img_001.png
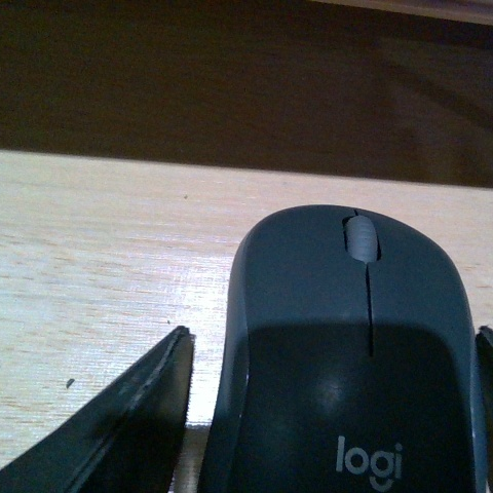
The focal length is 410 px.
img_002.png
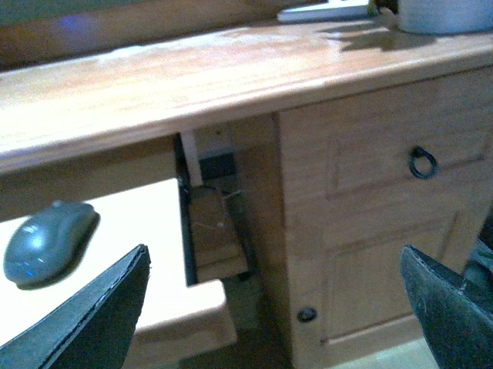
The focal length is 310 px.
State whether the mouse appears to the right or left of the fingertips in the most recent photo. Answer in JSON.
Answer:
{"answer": "left"}
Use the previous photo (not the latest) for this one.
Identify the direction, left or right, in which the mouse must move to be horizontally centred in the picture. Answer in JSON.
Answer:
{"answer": "left"}
